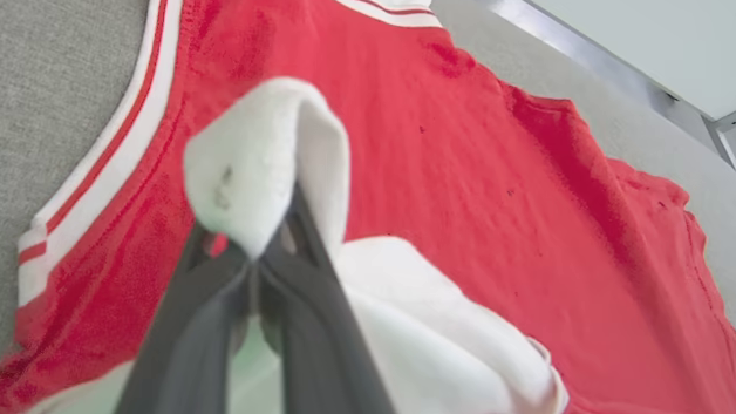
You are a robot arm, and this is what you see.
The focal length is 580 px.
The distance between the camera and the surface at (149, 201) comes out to nineteen centimetres.
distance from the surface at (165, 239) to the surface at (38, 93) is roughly seven centimetres
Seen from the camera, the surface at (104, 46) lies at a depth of twenty centimetres.
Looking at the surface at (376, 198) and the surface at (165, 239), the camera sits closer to the surface at (165, 239).
